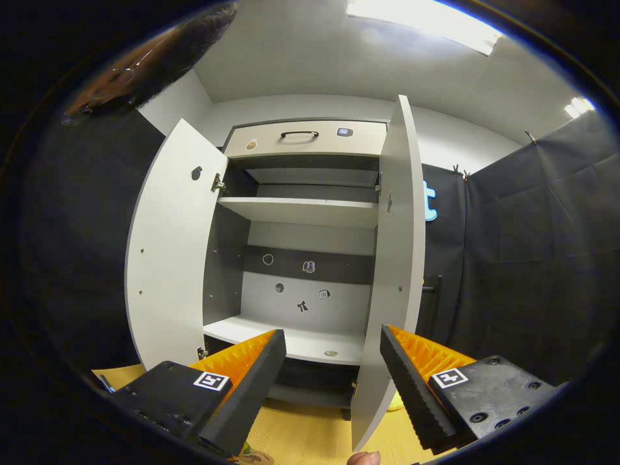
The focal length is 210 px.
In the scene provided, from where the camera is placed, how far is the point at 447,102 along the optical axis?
132.5 cm

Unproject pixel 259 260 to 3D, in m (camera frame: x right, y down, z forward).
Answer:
(-0.202, 0.125, 0.797)

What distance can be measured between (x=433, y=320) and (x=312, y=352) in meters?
0.77

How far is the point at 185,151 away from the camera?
36.3cm

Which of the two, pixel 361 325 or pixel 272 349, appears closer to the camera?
pixel 272 349

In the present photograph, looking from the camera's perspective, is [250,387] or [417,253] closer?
[250,387]

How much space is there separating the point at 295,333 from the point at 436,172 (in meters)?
1.27

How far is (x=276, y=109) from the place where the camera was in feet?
5.55

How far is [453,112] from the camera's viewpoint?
144.1cm

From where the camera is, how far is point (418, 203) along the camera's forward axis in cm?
21.0

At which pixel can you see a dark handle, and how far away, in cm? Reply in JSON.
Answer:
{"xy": [301, 133], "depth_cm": 55.1}

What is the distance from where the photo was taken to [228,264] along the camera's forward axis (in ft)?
2.20

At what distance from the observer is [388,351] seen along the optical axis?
108 millimetres

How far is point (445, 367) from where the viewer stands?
0.211 ft

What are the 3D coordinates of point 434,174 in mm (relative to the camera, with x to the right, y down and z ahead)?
(764, -418, 1077)

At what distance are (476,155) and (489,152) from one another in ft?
0.88

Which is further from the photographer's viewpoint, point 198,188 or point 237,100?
point 237,100

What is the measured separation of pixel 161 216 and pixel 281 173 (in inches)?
18.25
